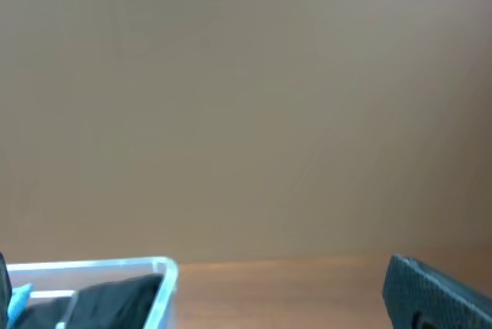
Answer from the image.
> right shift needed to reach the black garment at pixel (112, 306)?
no
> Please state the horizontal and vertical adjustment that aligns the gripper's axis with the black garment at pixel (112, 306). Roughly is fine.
It's 0.10 m to the left and 0.27 m down in the gripper's frame.
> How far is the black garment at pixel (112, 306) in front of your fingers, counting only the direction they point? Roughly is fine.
It's 0.22 m.
